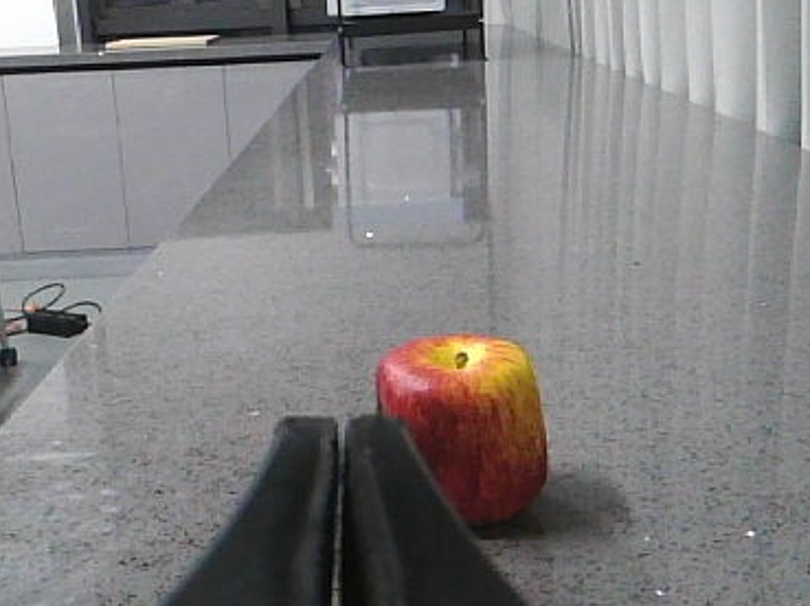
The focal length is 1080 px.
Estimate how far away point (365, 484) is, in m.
0.107
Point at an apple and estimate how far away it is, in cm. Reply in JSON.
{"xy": [464, 391], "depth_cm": 40.6}
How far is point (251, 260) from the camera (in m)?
0.870
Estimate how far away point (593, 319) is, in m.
0.667
